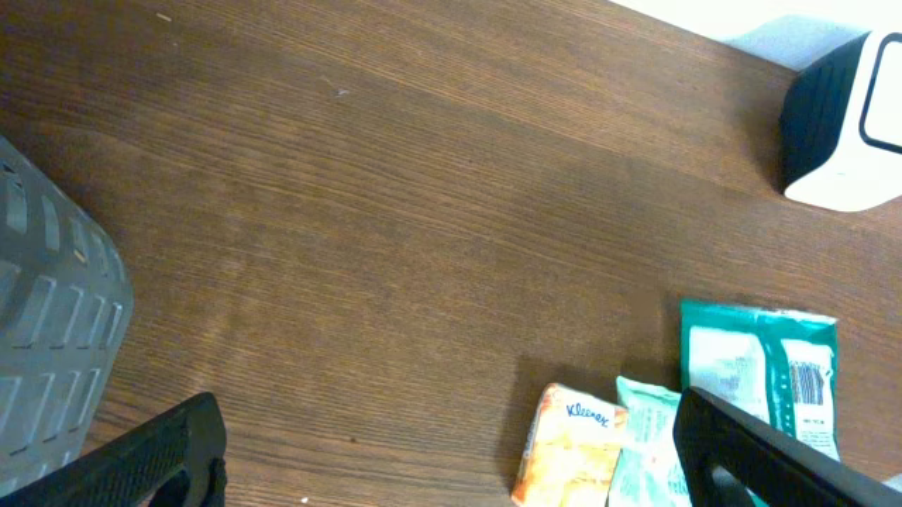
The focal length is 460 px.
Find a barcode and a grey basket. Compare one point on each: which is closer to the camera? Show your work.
Barcode: at (806, 371), depth ≈ 34.5 cm
Grey basket: at (66, 297), depth ≈ 18.7 cm
Depths: 18.7 < 34.5
Closer: grey basket
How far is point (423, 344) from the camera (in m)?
0.300
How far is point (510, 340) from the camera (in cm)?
31.4
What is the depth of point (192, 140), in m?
0.296
